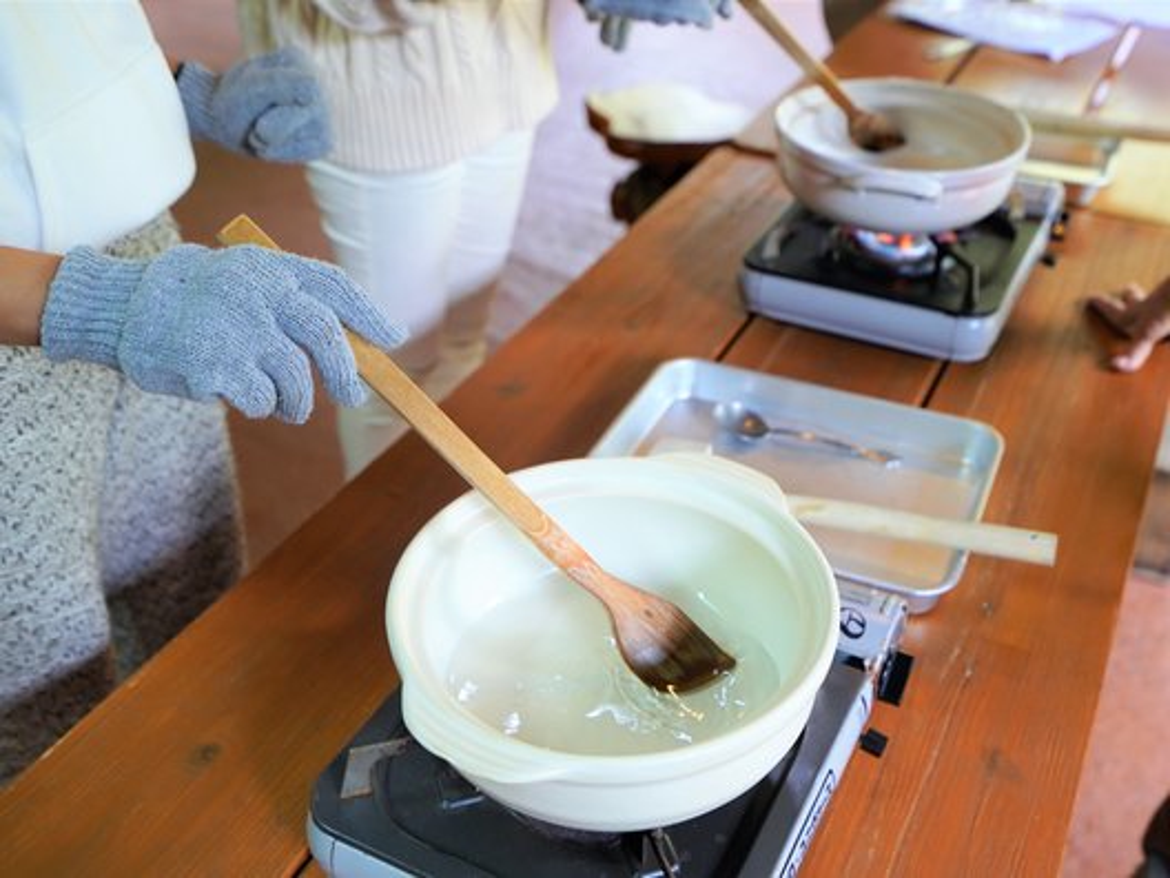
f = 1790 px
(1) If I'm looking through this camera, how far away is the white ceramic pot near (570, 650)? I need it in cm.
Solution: 98.4 centimeters.
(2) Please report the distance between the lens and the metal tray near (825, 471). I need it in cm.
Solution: 125.5 centimeters.
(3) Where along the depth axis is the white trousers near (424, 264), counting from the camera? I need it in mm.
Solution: 1658 millimeters.
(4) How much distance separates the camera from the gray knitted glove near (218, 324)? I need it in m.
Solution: 0.935 meters.
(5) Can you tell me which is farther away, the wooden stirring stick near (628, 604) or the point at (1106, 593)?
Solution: The point at (1106, 593).
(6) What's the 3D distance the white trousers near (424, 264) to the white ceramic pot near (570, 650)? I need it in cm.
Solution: 74.3 centimeters.
